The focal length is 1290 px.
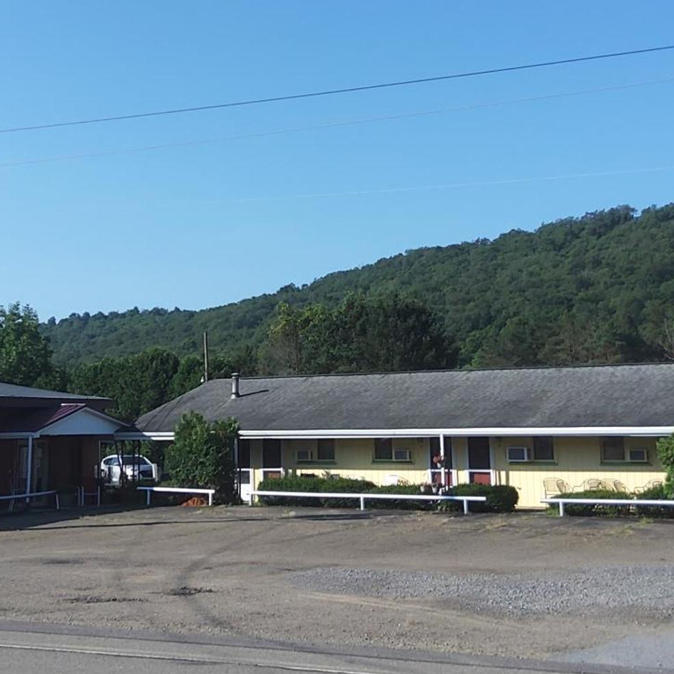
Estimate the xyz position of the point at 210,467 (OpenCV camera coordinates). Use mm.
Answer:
(-4211, 4315, 43050)

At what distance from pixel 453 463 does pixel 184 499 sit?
920 cm

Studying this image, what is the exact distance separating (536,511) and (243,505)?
998cm

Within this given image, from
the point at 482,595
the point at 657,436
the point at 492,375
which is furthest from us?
the point at 492,375

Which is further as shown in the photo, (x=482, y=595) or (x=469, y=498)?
(x=469, y=498)

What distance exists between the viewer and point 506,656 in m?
13.4

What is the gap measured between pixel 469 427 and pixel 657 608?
22.3 metres

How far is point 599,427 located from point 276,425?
1148 cm

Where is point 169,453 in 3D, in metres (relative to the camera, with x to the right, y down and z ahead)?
(-5.75, 3.98, 44.40)

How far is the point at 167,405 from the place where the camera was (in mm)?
50724

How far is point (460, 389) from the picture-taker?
44.2 m

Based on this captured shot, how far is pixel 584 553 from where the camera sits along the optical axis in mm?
26129

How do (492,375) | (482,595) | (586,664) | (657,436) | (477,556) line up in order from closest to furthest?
(586,664) → (482,595) → (477,556) → (657,436) → (492,375)

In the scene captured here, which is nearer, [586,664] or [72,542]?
[586,664]

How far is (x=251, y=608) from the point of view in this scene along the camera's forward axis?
57.1 ft

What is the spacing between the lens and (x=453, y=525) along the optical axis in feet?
110

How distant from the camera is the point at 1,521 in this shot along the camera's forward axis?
3559cm

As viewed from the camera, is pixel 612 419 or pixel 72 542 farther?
pixel 612 419

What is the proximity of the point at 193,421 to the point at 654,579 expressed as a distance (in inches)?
974

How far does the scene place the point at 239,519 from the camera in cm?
3651

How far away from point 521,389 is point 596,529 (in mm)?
10996

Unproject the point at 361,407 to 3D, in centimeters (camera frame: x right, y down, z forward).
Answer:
(81, 235, 4404)

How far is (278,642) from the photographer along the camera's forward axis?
1414cm
